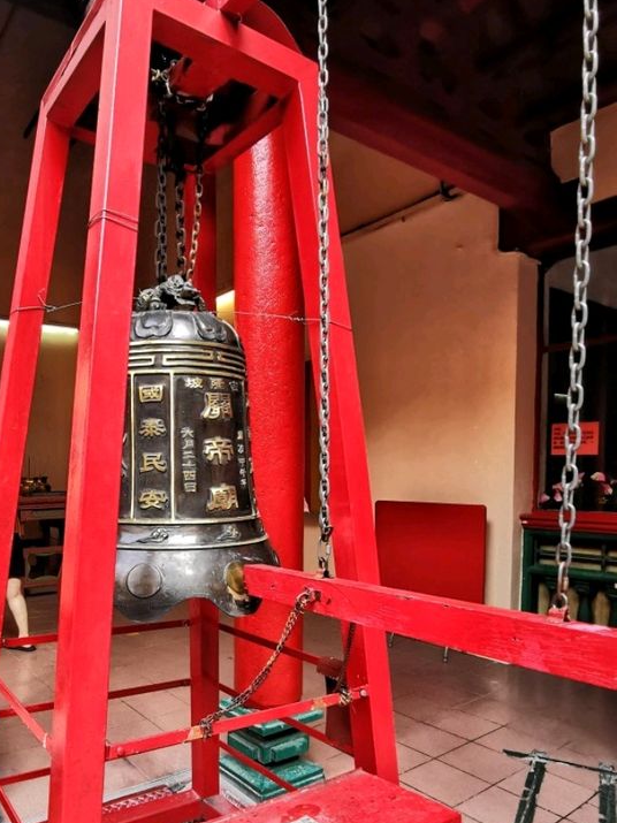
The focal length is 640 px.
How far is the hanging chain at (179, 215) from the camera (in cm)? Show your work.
Endpoints: (179, 167), (181, 277)
True size ≈ 36.2 cm
Size in the image = √((181 - 179)² + (277 - 167)²) = 110 px
Distance = focal length × true size / size in the image = 640 × 36.2 / 110 = 210.6 cm
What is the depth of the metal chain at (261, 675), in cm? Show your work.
Endpoints: (316, 593), (203, 738)
True size ≈ 42.0 cm
Size in the image = √((316 - 203)² + (738 - 593)²) = 184 px
Distance = focal length × true size / size in the image = 640 × 42.0 / 184 = 146.1 cm
